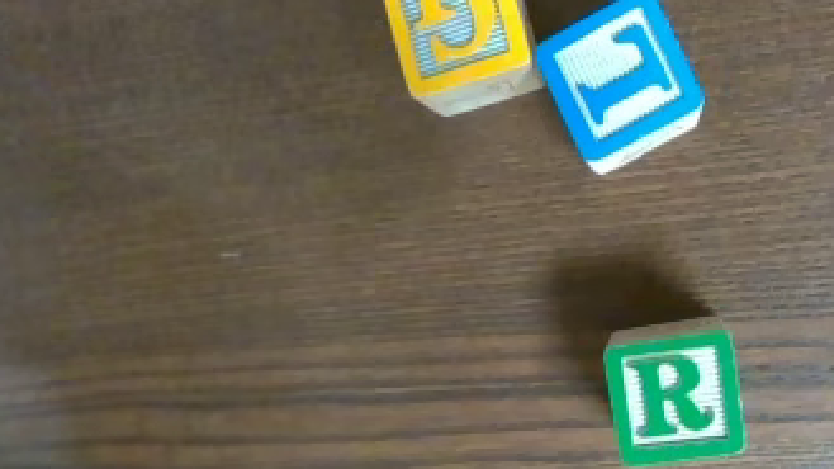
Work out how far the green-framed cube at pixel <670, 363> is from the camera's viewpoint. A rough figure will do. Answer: Close to 20cm.
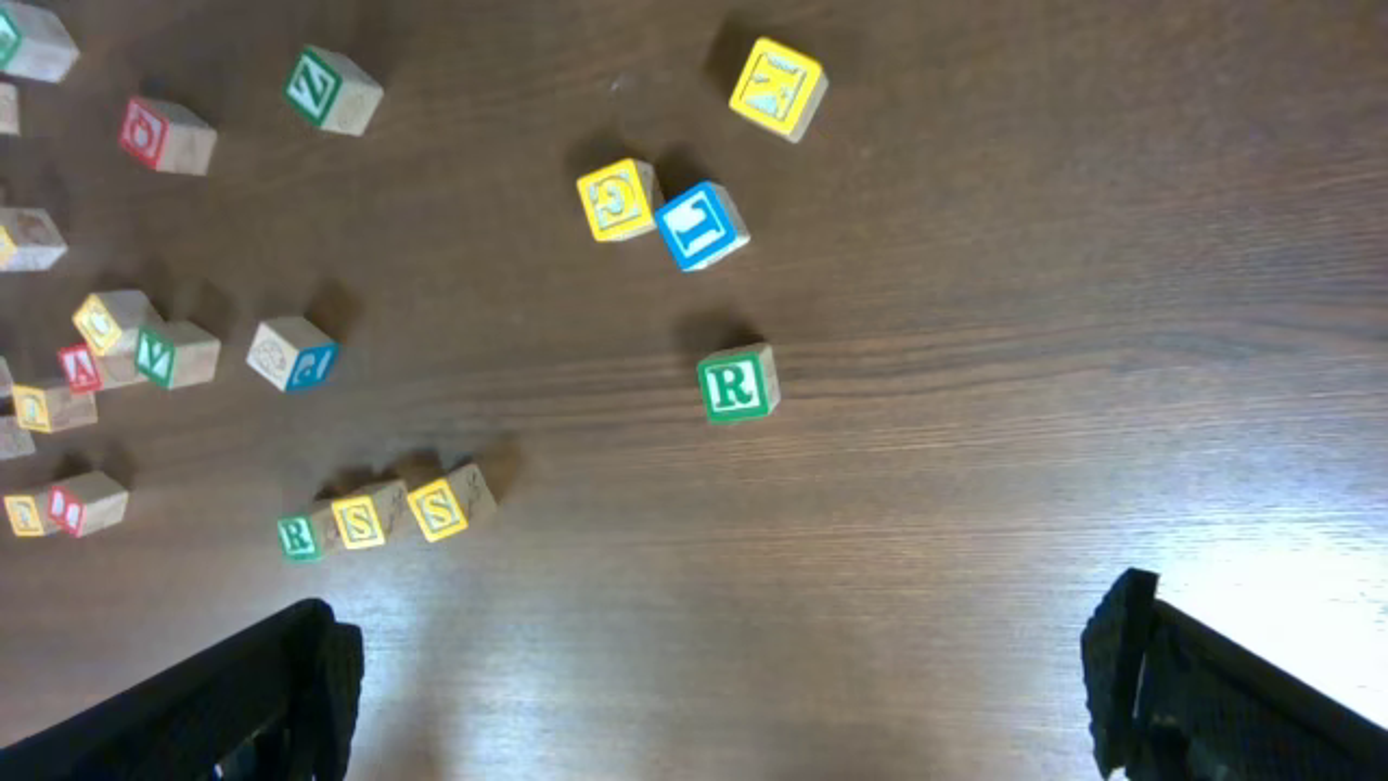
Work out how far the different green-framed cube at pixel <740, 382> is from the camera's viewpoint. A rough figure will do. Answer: Close to 33cm.
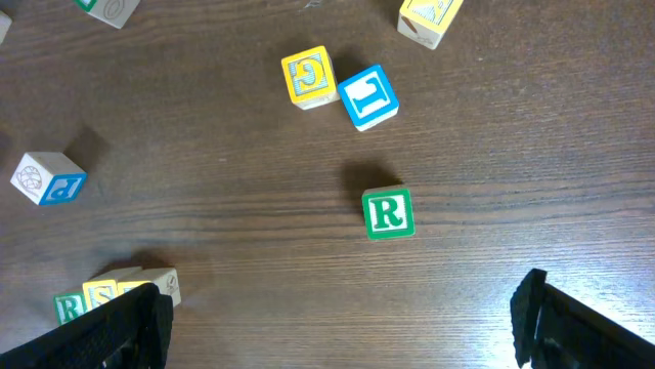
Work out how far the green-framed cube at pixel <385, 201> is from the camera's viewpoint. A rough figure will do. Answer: Close to 21cm.
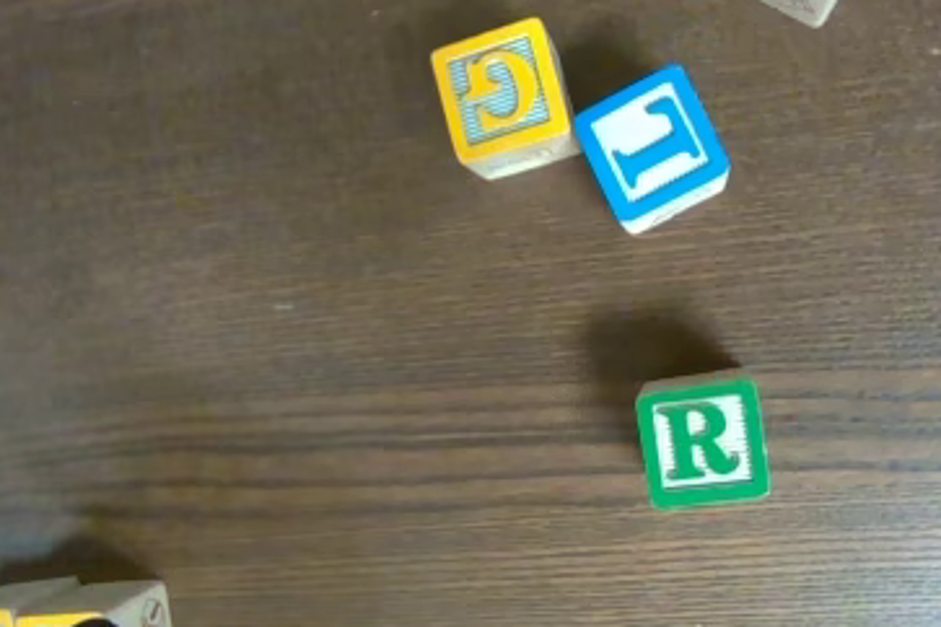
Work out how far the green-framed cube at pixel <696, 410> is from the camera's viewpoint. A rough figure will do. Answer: Close to 21cm.
